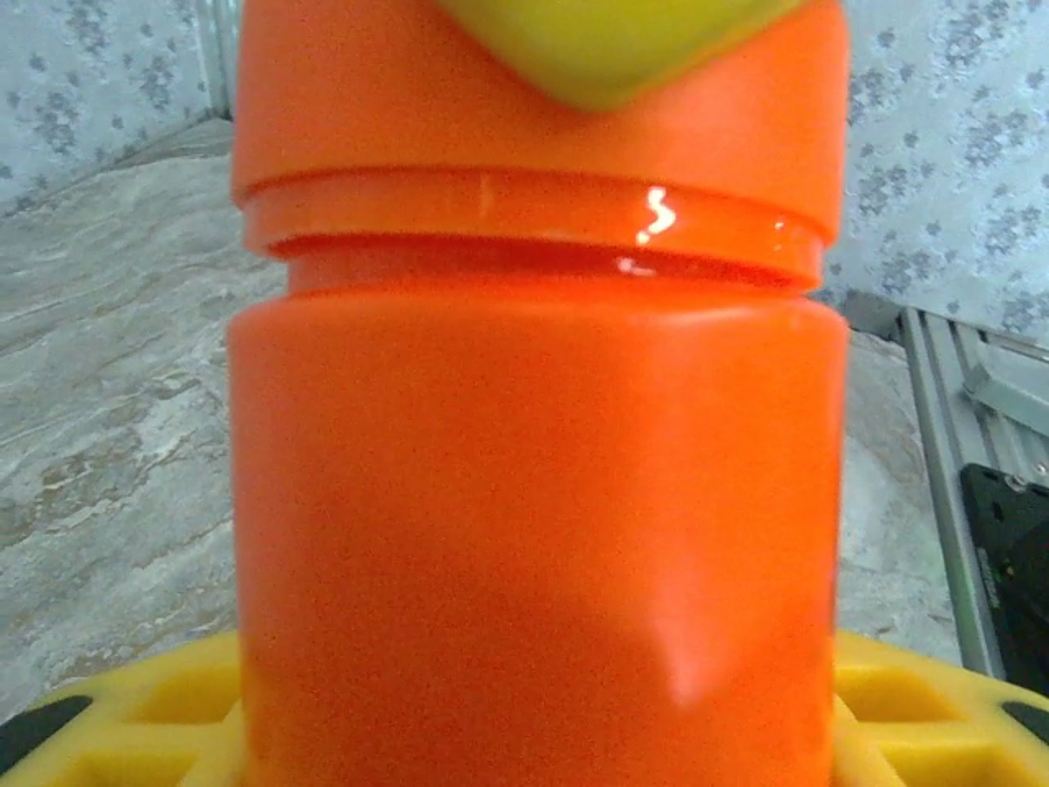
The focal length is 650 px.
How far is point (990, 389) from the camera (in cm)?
51.5
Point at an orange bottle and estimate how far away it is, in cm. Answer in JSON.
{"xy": [536, 389], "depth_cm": 4.4}
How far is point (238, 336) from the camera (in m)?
0.053
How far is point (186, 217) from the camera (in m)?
0.518
